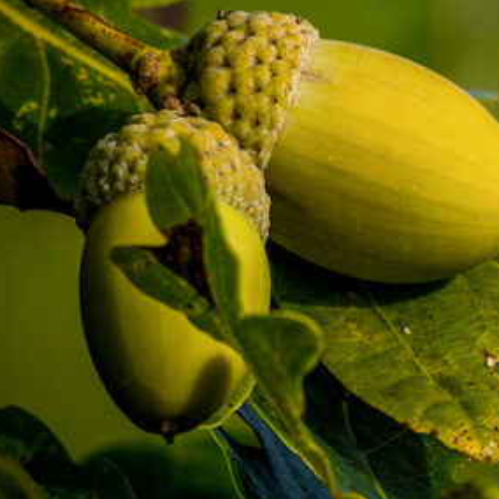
[request] What's the depth to the acorn cap located at (166, 134) (cm)? Digits only.
[reply] 10.7
[request] How far is the acorn cap located at (166, 134) to the acorn located at (357, 150) (cm)? Digits only.
[reply] 1.5
